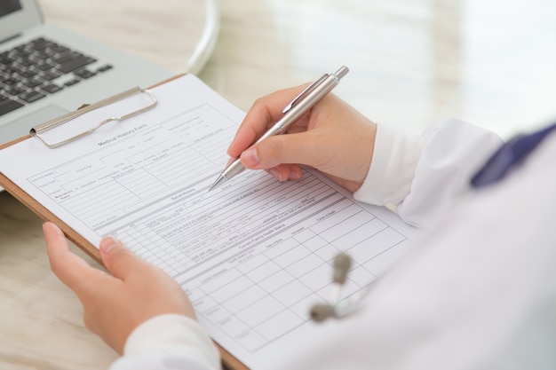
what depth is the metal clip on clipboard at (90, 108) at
~92.1 centimeters
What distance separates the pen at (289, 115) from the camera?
~86.8 centimeters
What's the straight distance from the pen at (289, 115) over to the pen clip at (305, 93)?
~2.2 centimeters
